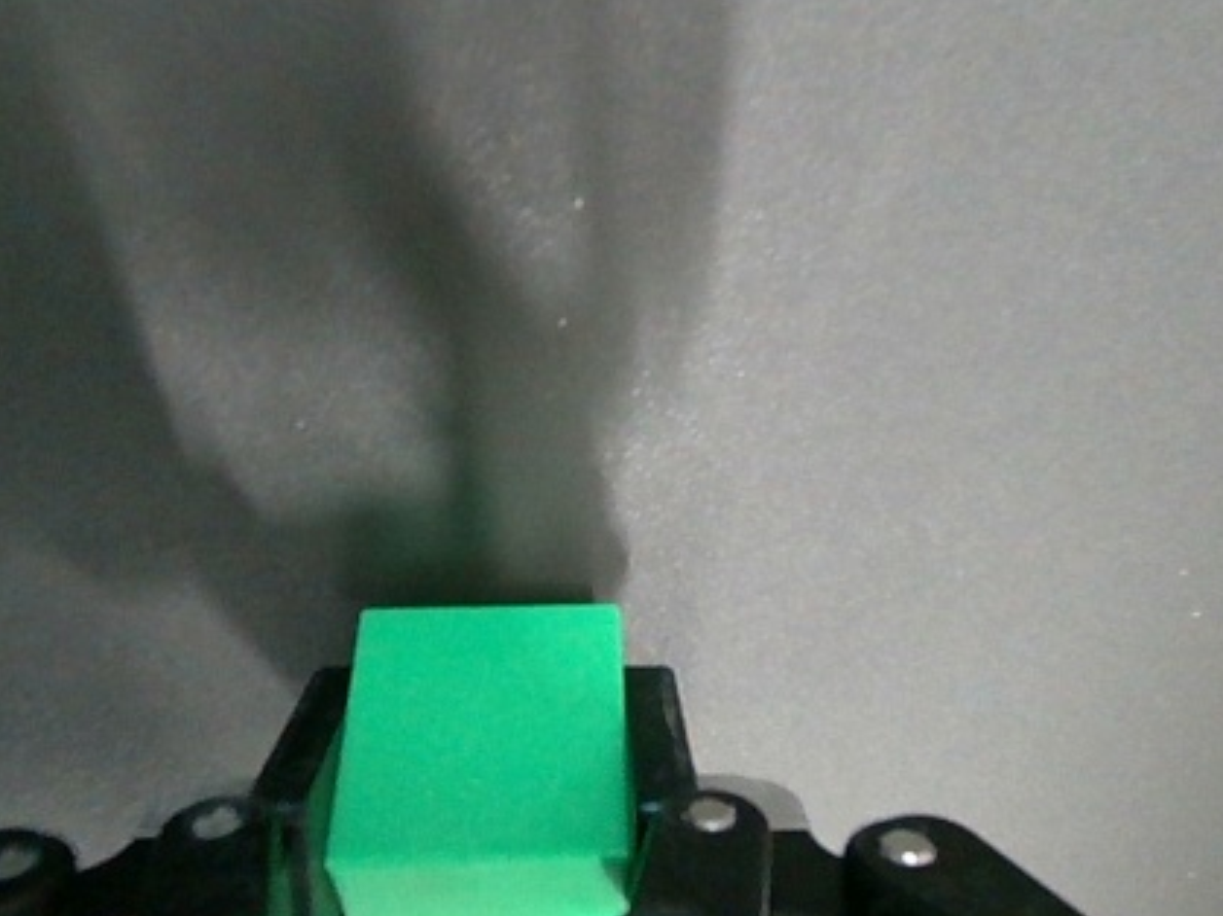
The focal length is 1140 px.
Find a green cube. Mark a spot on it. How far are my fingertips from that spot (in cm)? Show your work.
Where the fingertips would meet: at (495, 781), depth ~ 16.4 cm
Green cube: at (483, 815), depth ~ 12.6 cm
Ahead = object depth - fingertip depth = 12.6 - 16.4 = -3.8 cm
Right of the fingertips ~ 0.1 cm
Down from the fingertips ~ -1.1 cm
Straight-line distance = sqrt(ahead**2 + right**2 + down**2) = sqrt((-3.8)**2 + 0.1**2 + (-1.1)**2) = 4.0 cm
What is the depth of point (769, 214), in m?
0.13
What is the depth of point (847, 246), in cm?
13.2
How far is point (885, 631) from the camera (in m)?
0.17
